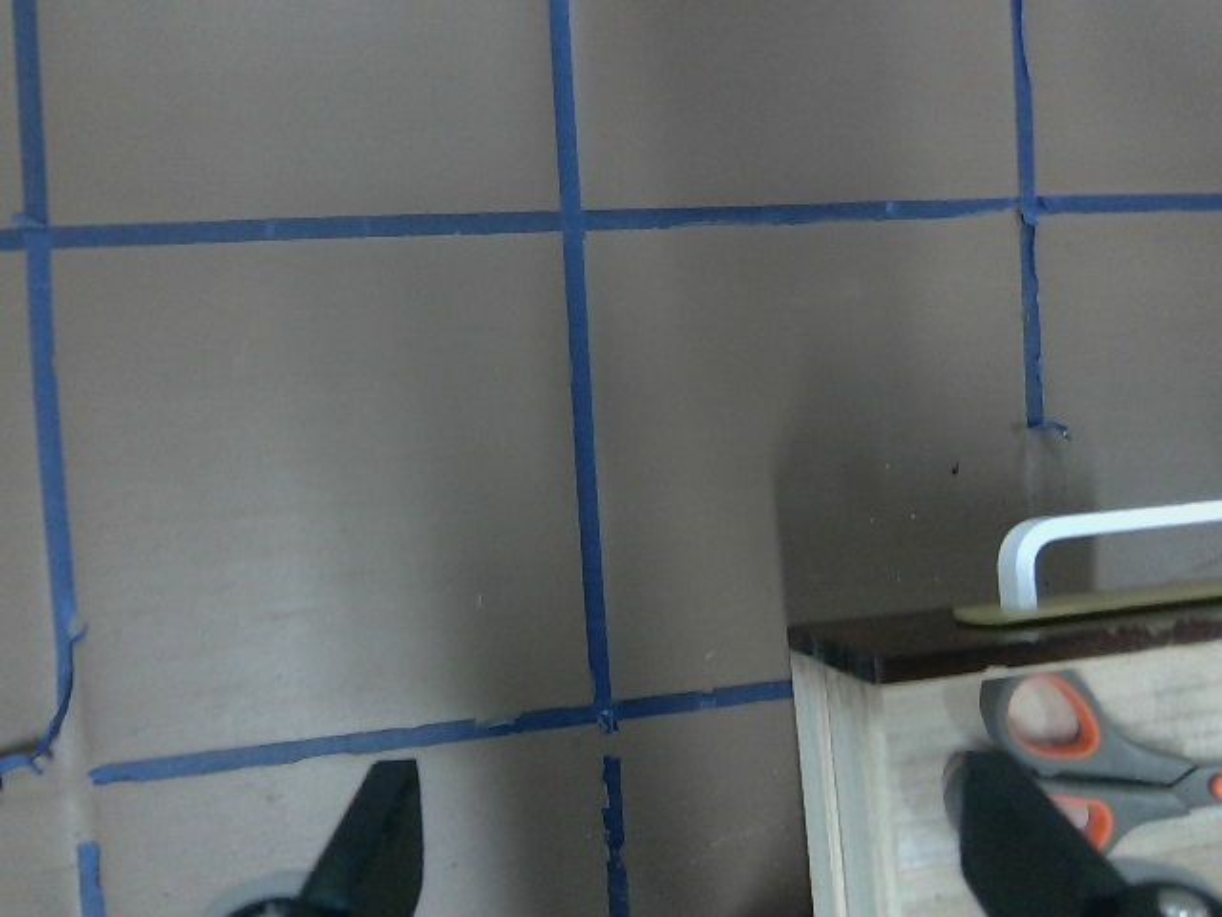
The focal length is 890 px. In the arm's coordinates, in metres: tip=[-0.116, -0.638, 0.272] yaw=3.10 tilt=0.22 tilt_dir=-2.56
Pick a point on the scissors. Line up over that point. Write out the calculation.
Scissors: at (1104, 778)
Going straight down, the gripper lands at: (546, 588)
Offset right in the picture ≈ 0.212 m
Offset up in the picture ≈ -0.069 m
Picture right, in the arm's axes = (cos(yaw), sin(yaw)) = (cos(3.10), sin(3.10)) = (-0.999, 0.042)
Picture up, in the arm's axes = (-sin(yaw), cos(yaw)) = (-0.042, -0.999)
Move = offset right * picture right + offset up * picture up = 0.212 * (-0.999, 0.042) + (-0.069) * (-0.042, -0.999) = (-0.209, 0.078) m
New position = tip + move = (-0.116, -0.638) + (-0.209, 0.078) = (-0.325, -0.560) m
Distance to move = sqrt((-0.209)^2 + 0.078^2) = 0.223 m
Lined up before the move (within 0.02 m)? 0.223 >= 0.02, so no
